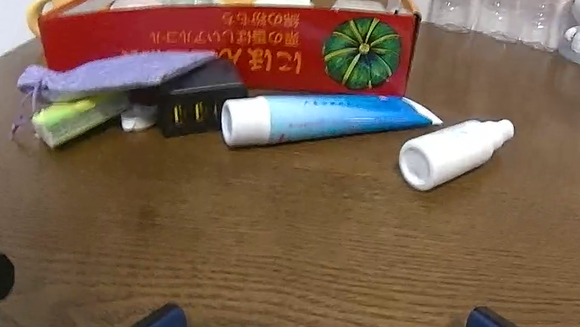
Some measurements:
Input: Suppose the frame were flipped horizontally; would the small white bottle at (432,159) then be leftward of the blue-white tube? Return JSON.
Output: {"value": "yes"}
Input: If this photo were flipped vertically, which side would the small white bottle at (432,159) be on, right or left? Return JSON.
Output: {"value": "right"}
